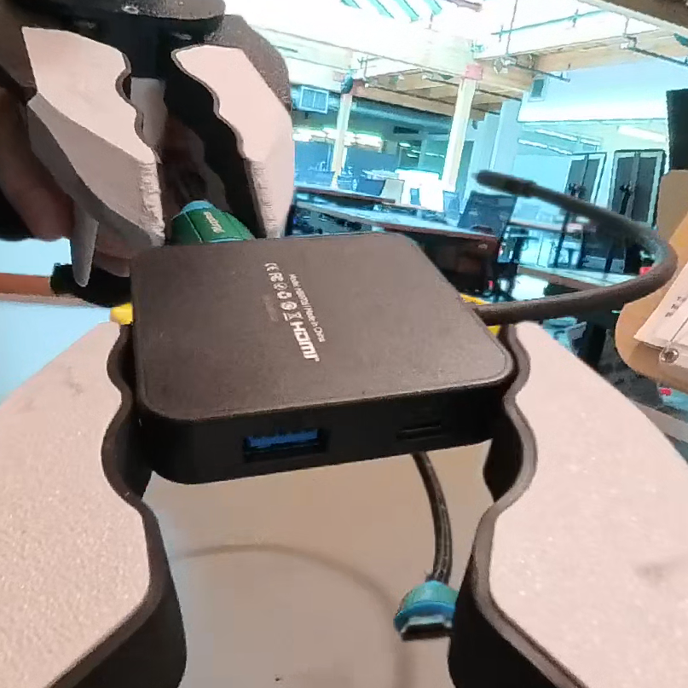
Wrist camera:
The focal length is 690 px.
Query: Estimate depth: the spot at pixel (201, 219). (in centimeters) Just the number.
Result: 16
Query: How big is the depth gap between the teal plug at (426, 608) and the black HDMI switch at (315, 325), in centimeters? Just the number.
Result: 19
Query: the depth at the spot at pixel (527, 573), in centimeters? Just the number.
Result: 8
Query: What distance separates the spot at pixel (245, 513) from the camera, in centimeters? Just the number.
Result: 38
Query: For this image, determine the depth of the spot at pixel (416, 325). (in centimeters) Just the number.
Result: 12
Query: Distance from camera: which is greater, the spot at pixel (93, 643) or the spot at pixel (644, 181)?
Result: spot at pixel (644, 181)
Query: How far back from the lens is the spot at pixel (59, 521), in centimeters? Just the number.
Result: 8
